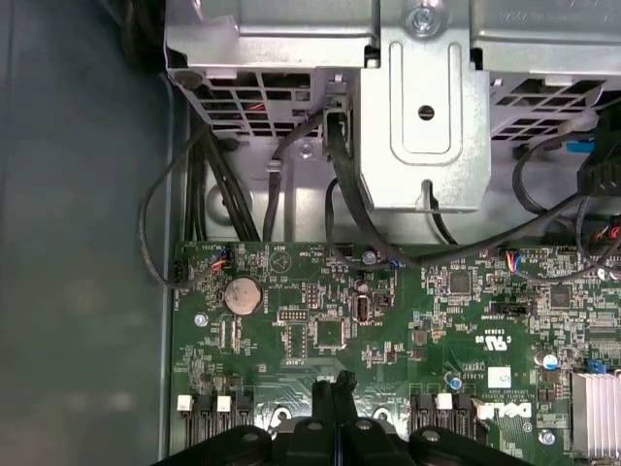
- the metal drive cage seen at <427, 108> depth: 14 centimetres
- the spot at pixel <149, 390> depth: 20 centimetres
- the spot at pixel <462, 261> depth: 22 centimetres
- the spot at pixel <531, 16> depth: 14 centimetres
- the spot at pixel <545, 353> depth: 22 centimetres
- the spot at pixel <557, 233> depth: 24 centimetres
